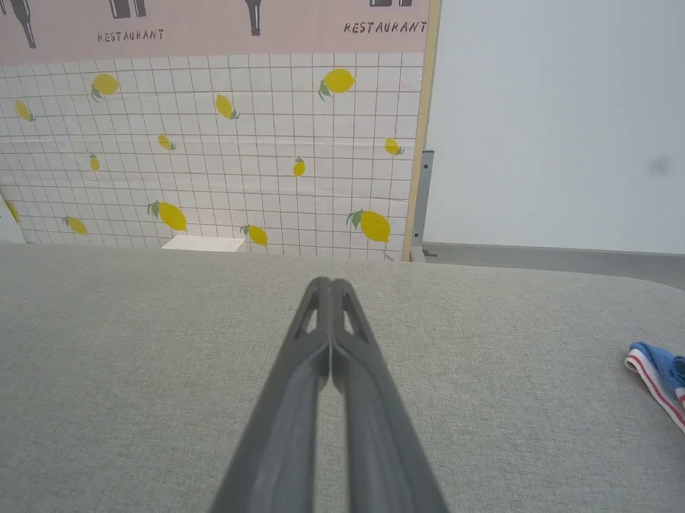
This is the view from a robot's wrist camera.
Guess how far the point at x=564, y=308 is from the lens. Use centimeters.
36.0cm.
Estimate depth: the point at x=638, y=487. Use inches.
8.1in.
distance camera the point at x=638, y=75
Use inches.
32.3in.
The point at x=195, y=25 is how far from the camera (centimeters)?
69.8cm.
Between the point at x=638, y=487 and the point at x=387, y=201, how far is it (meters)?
0.690m.
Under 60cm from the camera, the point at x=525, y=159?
No.
